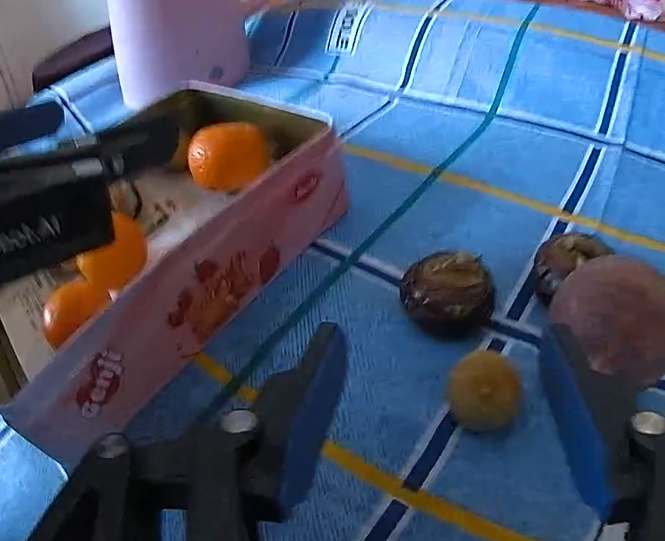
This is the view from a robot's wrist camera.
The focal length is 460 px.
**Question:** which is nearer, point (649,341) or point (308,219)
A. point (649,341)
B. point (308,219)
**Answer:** A. point (649,341)

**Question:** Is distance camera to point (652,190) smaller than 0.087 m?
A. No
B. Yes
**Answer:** A. No

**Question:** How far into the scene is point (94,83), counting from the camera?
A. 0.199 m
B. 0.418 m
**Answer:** B. 0.418 m

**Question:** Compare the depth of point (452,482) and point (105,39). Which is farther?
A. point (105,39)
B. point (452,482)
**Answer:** A. point (105,39)

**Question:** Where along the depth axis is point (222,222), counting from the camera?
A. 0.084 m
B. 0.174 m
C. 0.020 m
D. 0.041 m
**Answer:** B. 0.174 m

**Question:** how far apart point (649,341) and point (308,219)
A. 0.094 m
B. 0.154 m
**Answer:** B. 0.154 m

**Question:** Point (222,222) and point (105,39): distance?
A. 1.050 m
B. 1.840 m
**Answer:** B. 1.840 m

